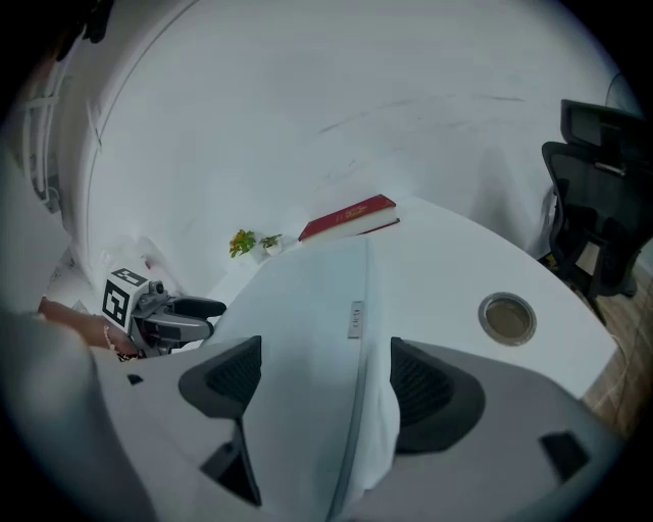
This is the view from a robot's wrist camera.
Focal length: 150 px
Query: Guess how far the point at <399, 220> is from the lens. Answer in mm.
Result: 365 millimetres
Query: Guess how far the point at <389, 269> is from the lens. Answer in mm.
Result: 248 millimetres
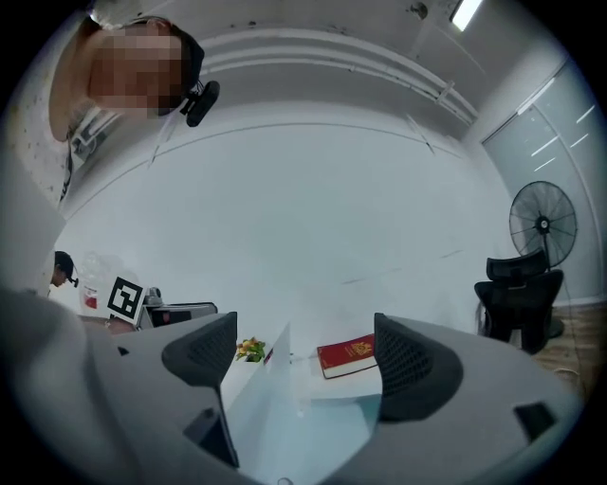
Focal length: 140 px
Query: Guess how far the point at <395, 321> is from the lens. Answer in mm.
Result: 73 millimetres
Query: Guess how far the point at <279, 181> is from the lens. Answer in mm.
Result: 719 millimetres
